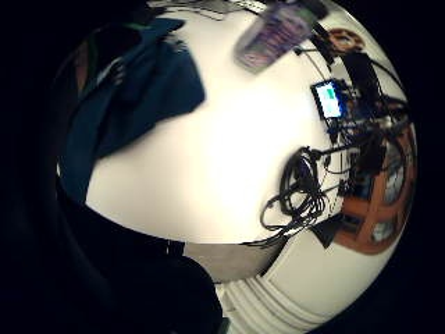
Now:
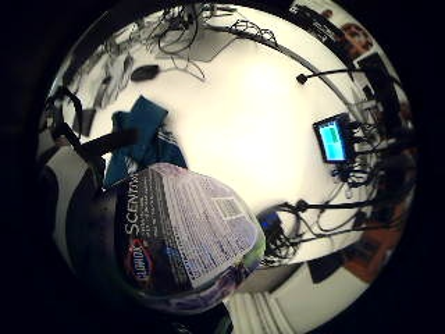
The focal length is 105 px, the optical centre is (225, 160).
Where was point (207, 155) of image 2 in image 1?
[227, 73]
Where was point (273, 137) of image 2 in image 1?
[286, 80]
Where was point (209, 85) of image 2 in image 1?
[224, 26]
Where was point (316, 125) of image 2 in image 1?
[313, 87]
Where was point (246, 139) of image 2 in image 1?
[266, 73]
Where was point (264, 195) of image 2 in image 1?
[287, 134]
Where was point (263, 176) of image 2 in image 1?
[284, 112]
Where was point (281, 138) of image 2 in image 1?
[291, 84]
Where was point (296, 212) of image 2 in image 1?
[312, 159]
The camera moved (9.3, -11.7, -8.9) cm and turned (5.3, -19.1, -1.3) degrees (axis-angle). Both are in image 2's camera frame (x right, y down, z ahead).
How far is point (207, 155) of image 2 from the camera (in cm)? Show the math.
Same point in image 1: (227, 73)
Lens distortion: too large to triangulate
Depth by eye: about 23.3 cm
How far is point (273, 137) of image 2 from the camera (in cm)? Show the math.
Same point in image 1: (286, 80)
Lens distortion: too large to triangulate
Depth by eye: about 23.8 cm
